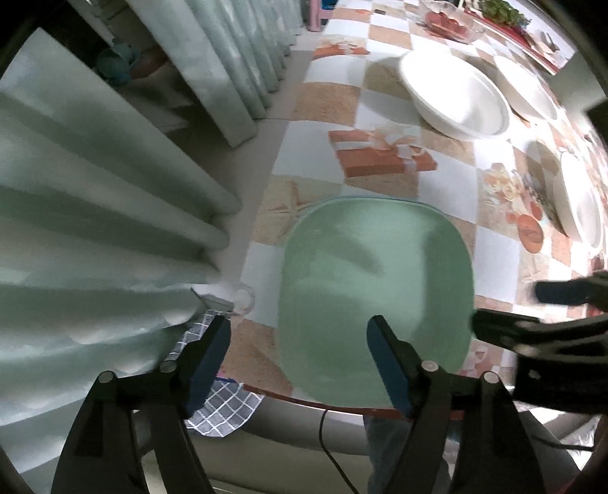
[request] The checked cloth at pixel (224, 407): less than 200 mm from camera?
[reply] No
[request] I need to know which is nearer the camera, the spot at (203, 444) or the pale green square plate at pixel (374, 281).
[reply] The pale green square plate at pixel (374, 281)
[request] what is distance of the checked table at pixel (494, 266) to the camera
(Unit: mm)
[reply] 164 mm
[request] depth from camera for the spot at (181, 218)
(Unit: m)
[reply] 0.504 m
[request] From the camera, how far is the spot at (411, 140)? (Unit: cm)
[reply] 18.7 cm
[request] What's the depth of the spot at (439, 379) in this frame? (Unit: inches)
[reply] 2.4 in
